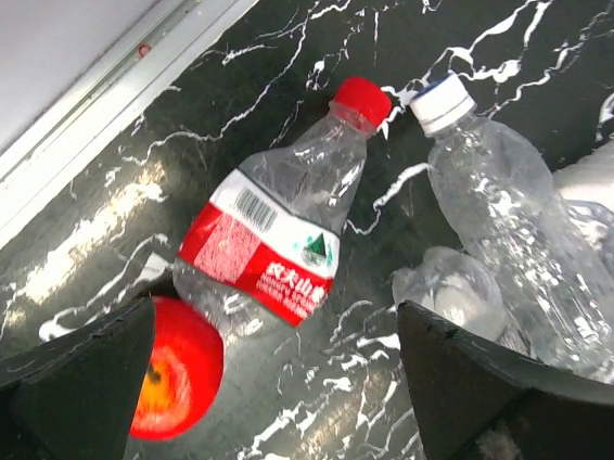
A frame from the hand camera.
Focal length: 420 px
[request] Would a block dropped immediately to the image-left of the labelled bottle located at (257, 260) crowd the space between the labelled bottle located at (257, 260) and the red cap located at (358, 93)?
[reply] No.
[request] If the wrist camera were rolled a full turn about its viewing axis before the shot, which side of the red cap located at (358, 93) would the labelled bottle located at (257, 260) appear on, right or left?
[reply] Left.
